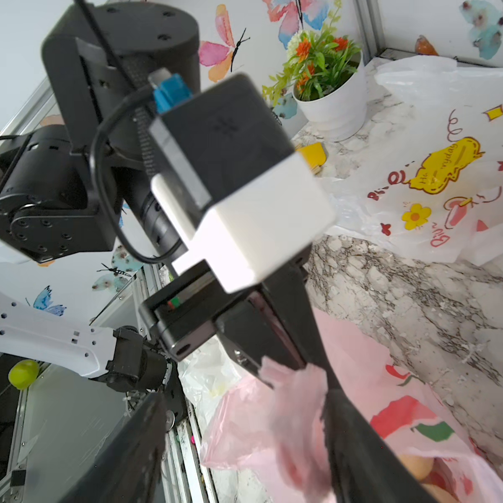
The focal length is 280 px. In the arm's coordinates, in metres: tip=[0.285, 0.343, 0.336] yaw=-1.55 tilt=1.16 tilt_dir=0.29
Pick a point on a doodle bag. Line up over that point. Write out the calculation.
Doodle bag: at (485, 165)
Where the gripper would land: (390, 449)
Offset right in the picture ≈ 0.188 m
Offset up in the picture ≈ 0.253 m
Picture right, in the arm's axes = (cos(yaw), sin(yaw)) = (cos(-1.55), sin(-1.55)) = (0.021, -1.000)
Picture up, in the arm's axes = (-sin(yaw), cos(yaw)) = (1.000, 0.021)
Move = offset right × picture right + offset up × picture up = 0.188 × (0.021, -1.000) + 0.253 × (1.000, 0.021) = (0.257, -0.183) m
New position = tip + move = (0.285, 0.343) + (0.257, -0.183) = (0.542, 0.160) m
Distance to move = √(0.257² + (-0.183)²) = 0.315 m
Already lined up (within 0.02 m)? 0.315 ≥ 0.02, so no
